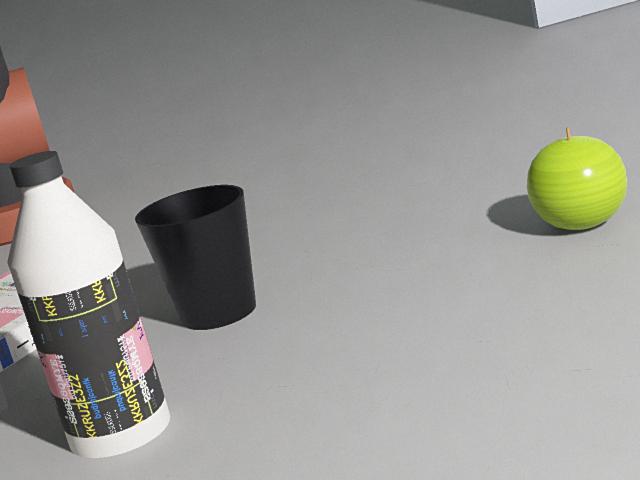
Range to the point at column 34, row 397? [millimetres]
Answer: 882
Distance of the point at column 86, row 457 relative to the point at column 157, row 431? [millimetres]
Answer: 48
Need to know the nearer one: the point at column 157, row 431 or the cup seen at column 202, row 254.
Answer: point at column 157, row 431
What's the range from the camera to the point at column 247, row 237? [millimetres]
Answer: 928
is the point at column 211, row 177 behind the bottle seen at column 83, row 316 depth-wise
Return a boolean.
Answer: True
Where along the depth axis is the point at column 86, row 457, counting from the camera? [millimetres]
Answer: 772
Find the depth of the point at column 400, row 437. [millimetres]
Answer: 705
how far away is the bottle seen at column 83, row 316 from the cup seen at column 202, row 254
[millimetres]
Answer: 175
